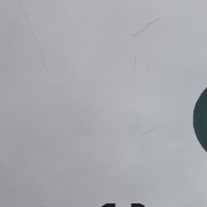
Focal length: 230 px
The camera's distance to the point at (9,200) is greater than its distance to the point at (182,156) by 60 millimeters.
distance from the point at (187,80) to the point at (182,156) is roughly 83 millimeters
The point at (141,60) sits 172 millimeters from the camera.
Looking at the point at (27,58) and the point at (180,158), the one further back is the point at (180,158).
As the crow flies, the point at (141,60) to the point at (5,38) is 103 millimeters.
